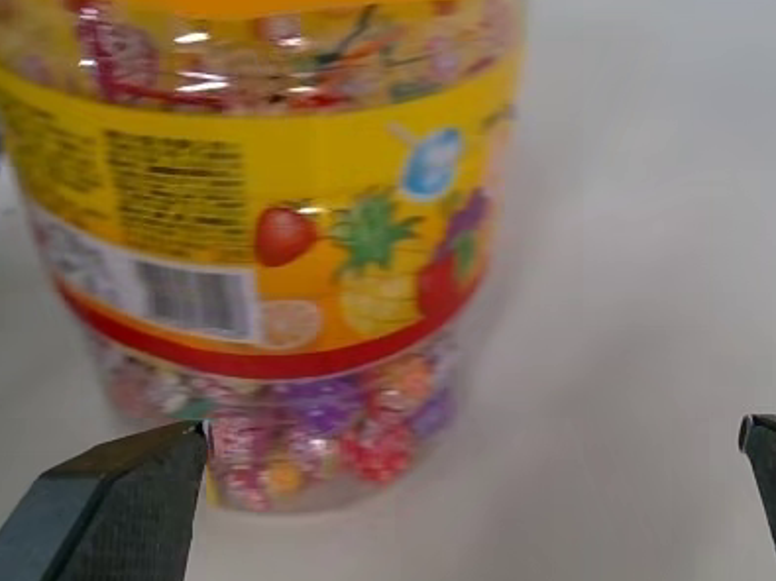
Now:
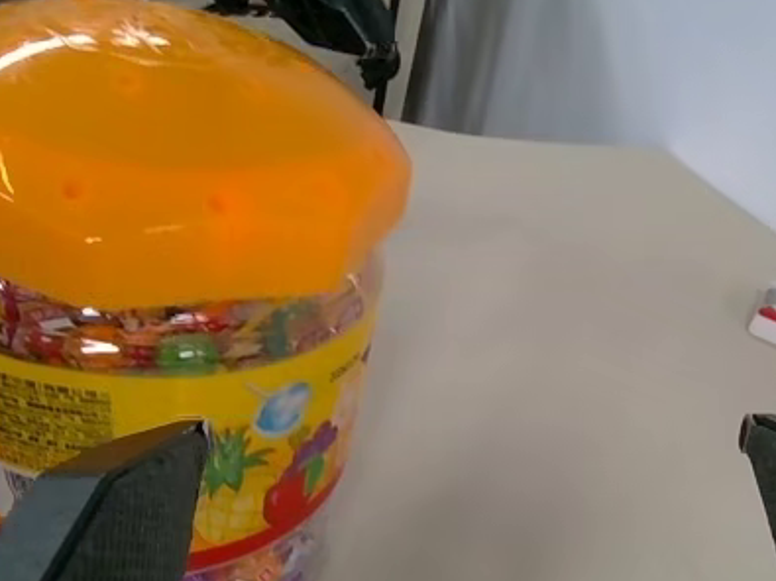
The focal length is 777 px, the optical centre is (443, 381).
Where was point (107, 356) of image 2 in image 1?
[230, 93]
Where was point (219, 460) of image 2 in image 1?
[365, 231]
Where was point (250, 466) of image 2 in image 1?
[399, 239]
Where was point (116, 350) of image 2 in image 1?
[241, 84]
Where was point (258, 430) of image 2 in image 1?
[406, 192]
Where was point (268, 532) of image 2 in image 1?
[419, 326]
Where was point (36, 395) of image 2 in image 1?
[156, 155]
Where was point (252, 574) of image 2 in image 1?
[400, 382]
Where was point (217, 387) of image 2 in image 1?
[359, 130]
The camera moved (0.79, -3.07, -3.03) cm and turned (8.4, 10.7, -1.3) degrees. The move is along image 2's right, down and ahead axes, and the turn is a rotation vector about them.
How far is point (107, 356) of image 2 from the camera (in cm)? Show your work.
Match in image 1: (230, 93)
Lens distortion: small
Without the rotation = (230, 93) rotated by (-8.4, -10.7, 1.3) degrees = (83, 195)
Disparity in y = 195 - 356 = -161 px
Pixels from centre = 195 - 381 = -186 px
Depth = (focal length * move down - pixels from centre * move ahead) / disparity = (777 * (-3.07) - (-186) * (-3.03)) / (-161) = (-2385.39 - 563.58) / (-161) = -2948.97 / (-161) = 18.3 cm
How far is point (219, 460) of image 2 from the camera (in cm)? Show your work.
Match in image 1: (365, 231)
Lens distortion: small
Without the rotation = (365, 231) rotated by (-8.4, -10.7, 1.3) degrees = (219, 340)
Disparity in y = 340 - 460 = -120 px
Pixels from centre = 340 - 381 = -41 px
Depth = (focal length * move down - pixels from centre * move ahead) / disparity = (777 * (-3.07) - (-41) * (-3.03)) / (-120) = (-2385.39 - 124.23) / (-120) = -2509.62 / (-120) = 20.9 cm
